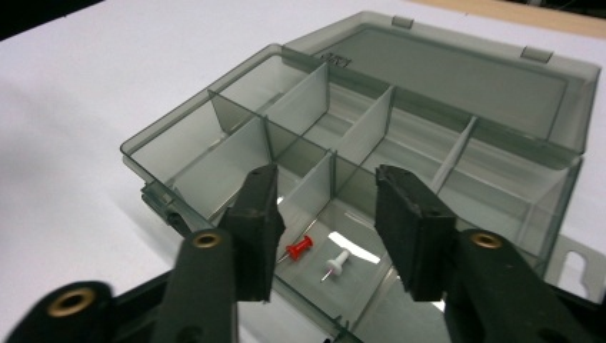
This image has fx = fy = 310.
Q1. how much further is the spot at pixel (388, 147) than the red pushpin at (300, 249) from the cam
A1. 4.8 centimeters

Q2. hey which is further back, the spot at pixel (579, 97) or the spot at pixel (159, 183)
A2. The spot at pixel (579, 97)

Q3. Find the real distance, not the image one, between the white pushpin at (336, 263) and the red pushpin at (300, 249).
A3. 2.0 centimeters

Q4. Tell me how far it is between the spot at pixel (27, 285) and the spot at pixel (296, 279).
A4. 14.5 centimeters

